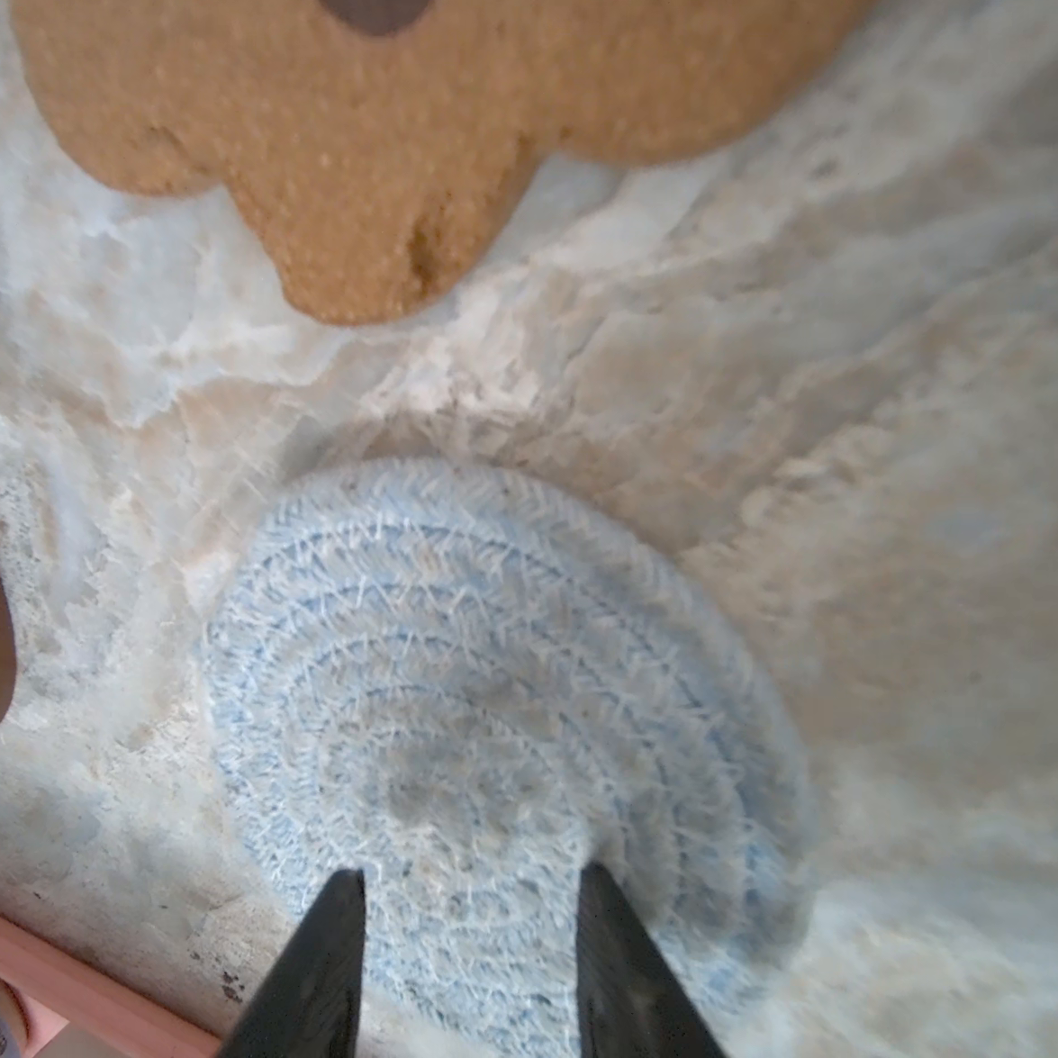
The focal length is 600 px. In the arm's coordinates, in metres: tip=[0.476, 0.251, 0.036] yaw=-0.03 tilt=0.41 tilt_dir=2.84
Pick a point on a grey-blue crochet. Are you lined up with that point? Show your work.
Grey-blue crochet: at (496, 707)
Spot straight below the gripper: (466, 869)
Gap right in the image ≈ 0.005 m
Gap up in the image ≈ 0.030 m
Image right, in the arm's axes = (cos(yaw), sin(yaw)) = (cos(-0.03), sin(-0.03)) = (1.000, -0.030)
Image up, in the arm's axes = (-sin(yaw), cos(yaw)) = (0.030, 1.000)
Move = gap right × image right + gap up × image up = 0.005 × (1.000, -0.030) + 0.030 × (0.030, 1.000) = (0.006, 0.030) m
Target = tip + move = (0.476, 0.251) + (0.006, 0.030) = (0.482, 0.281) m
Distance to move = √(0.006² + 0.030²) = 0.031 m
Lined up (within 0.02 m)? 0.031 ≥ 0.02, so no
